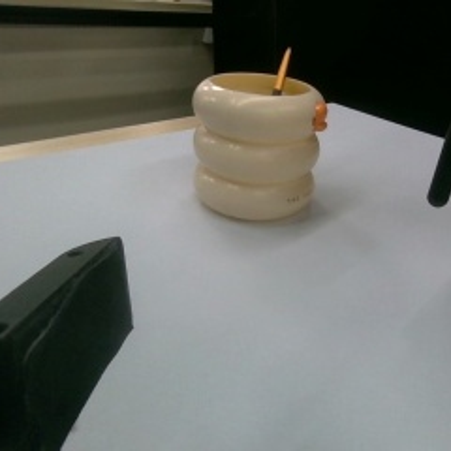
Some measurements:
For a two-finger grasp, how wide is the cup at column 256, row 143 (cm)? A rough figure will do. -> Somewhere near 10 centimeters.
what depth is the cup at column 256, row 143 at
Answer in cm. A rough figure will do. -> I'd estimate 29 centimeters.
